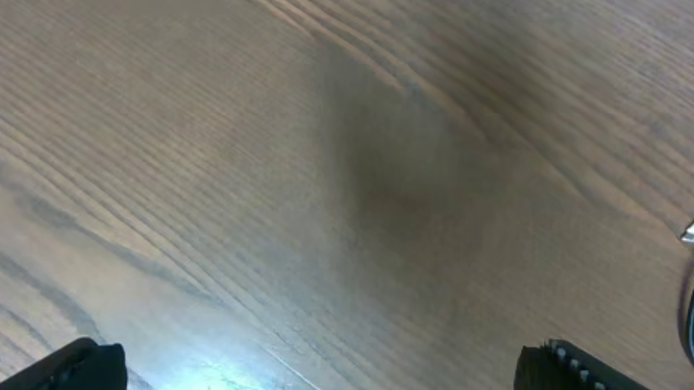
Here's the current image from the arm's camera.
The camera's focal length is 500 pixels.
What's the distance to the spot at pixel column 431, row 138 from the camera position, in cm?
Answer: I'd estimate 33.4cm.
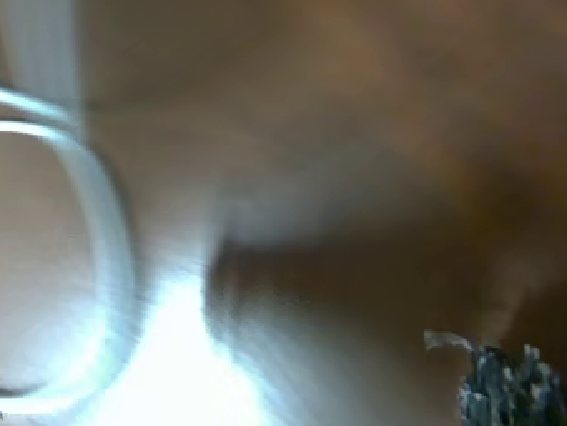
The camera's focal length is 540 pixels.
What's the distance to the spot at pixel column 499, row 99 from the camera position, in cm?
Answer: I'd estimate 10.8cm.
